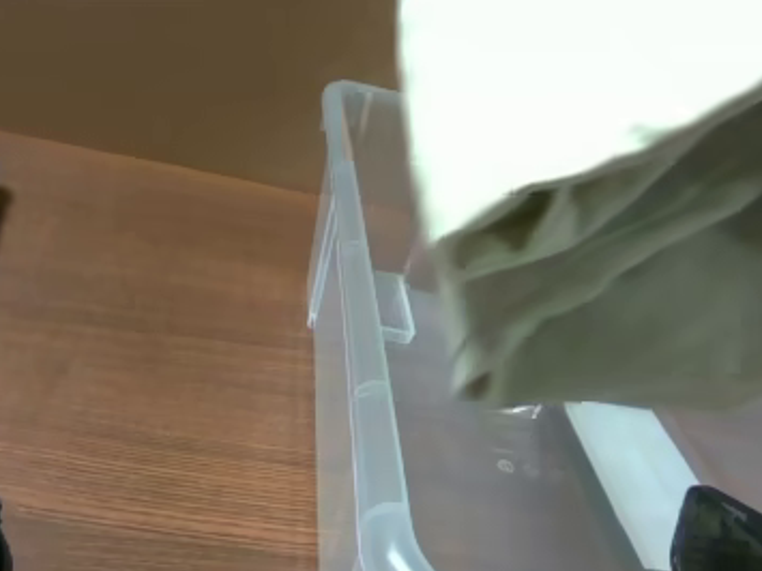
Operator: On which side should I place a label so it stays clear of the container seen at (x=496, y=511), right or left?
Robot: left
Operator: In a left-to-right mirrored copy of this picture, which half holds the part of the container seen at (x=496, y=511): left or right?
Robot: left
